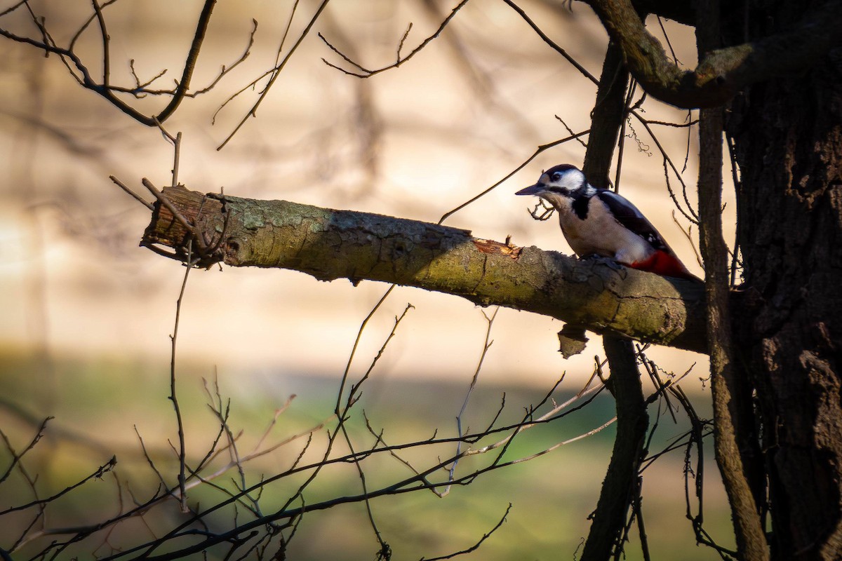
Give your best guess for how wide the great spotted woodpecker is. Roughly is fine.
3 inches
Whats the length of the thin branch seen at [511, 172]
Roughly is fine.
7 inches
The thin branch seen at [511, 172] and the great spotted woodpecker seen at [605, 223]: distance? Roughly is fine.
6 inches
